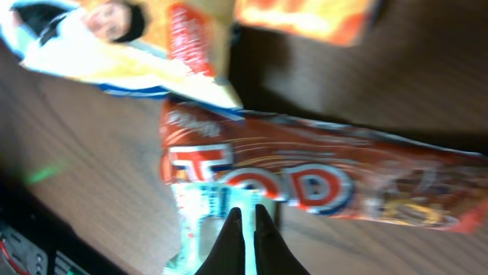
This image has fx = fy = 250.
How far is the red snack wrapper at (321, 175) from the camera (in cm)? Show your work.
Actual size ~ 4.7 cm
Edge pixels: (316, 214), (330, 123)
Apparent size = sqrt((330 - 316)**2 + (214 - 123)**2) = 92 px
Distance = focal length * actual size / apparent size = 250 * 4.7 / 92 = 12.8 cm
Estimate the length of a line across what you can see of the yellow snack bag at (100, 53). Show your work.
Actual size ~ 9.9 cm
Edge pixels: (14, 53), (227, 53)
Apparent size = 227 - 14 = 213 px
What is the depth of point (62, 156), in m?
0.234
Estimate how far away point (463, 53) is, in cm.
10.6
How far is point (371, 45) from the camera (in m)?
0.117
